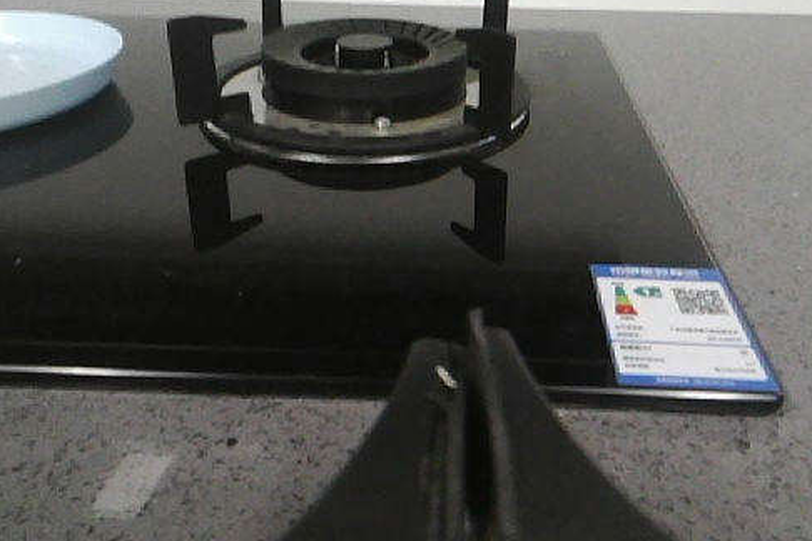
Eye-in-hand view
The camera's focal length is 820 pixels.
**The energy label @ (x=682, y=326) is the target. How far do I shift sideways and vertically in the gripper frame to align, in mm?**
It's 71 mm right and 67 mm down.

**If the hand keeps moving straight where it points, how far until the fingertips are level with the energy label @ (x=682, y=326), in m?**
0.132 m.

